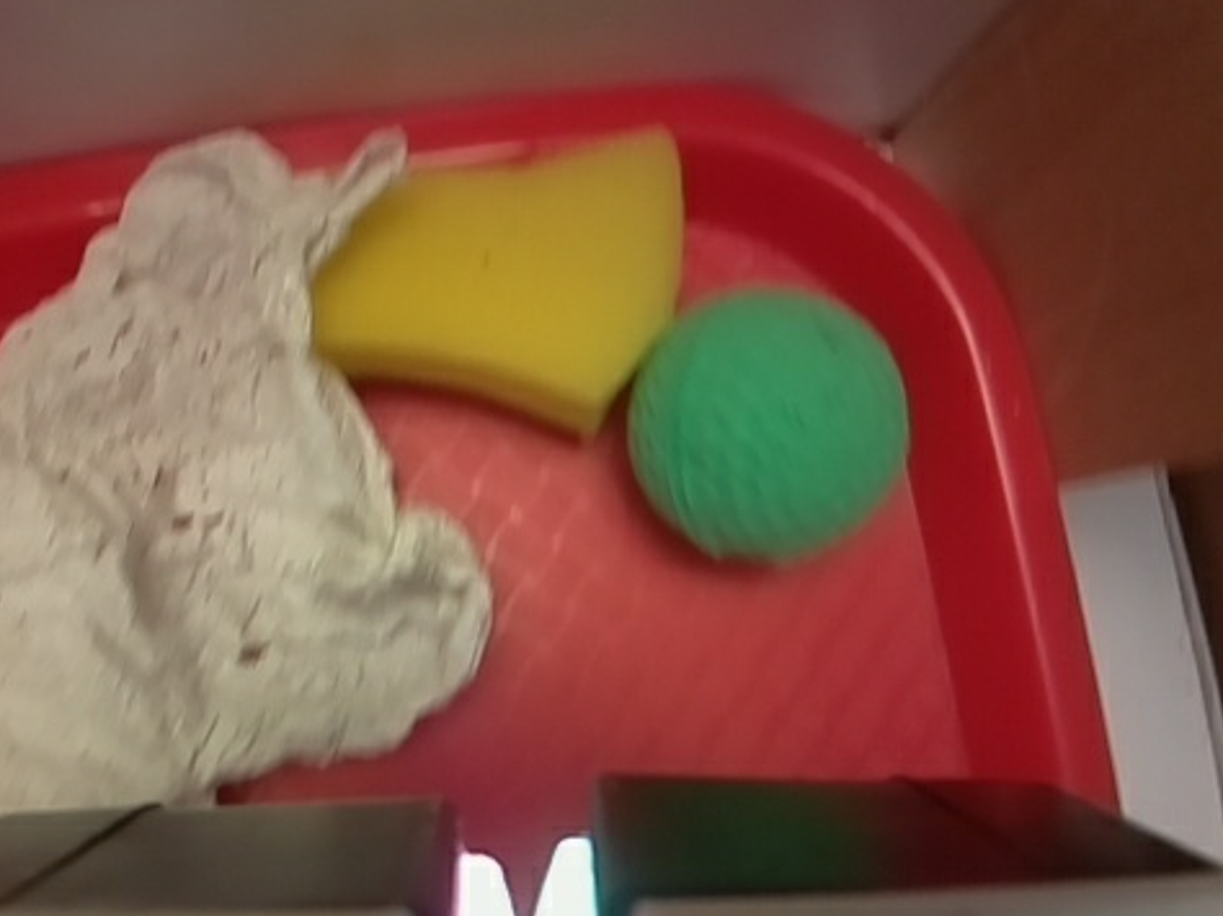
camera range to the green ball ... 0.122 m
lens-to-yellow sponge distance ... 0.131 m
true width of the green ball ... 0.042 m
